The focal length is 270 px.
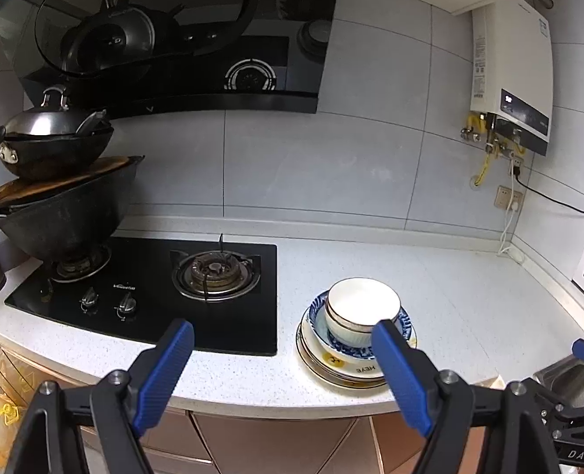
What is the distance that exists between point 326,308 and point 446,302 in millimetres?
404

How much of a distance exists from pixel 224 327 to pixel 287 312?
133 mm

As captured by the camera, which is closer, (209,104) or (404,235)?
(209,104)

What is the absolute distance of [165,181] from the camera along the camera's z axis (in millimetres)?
761

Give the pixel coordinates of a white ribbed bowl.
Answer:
[363,312]

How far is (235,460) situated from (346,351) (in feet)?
1.51

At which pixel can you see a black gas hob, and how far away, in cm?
(146, 290), 53.3 cm

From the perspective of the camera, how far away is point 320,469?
0.56m

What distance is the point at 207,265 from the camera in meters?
0.62

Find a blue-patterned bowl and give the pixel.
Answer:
[404, 324]

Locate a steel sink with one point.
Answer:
(573, 382)

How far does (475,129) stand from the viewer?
0.69 metres

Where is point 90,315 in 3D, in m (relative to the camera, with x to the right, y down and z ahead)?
(-0.418, 0.159, 0.428)

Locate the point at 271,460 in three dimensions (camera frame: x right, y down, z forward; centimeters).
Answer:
(-4.5, 54.3, 49.1)

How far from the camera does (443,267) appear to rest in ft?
2.51

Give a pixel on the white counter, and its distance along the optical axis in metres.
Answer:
(463, 295), 0.629 metres

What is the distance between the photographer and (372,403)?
1.145ft

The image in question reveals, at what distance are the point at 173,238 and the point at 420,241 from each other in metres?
0.82

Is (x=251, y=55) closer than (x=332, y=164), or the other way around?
(x=251, y=55)

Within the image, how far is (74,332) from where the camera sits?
1.245ft

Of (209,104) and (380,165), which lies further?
(380,165)

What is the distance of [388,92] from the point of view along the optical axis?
677 millimetres
